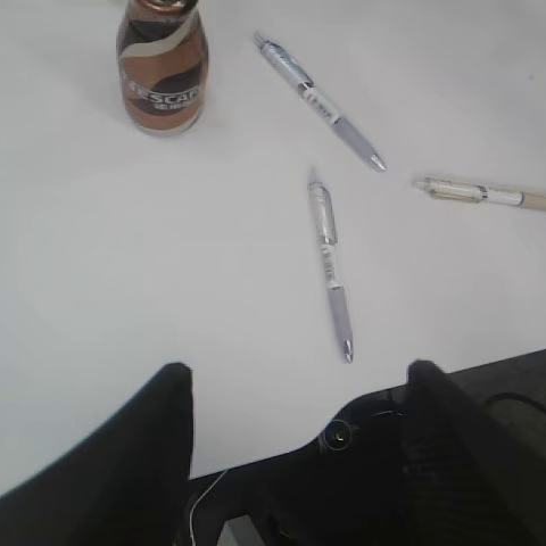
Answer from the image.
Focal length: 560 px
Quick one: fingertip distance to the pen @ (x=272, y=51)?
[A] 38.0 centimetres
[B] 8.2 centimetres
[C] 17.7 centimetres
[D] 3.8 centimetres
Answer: [A]
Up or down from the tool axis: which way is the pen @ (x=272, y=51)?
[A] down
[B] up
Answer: [B]
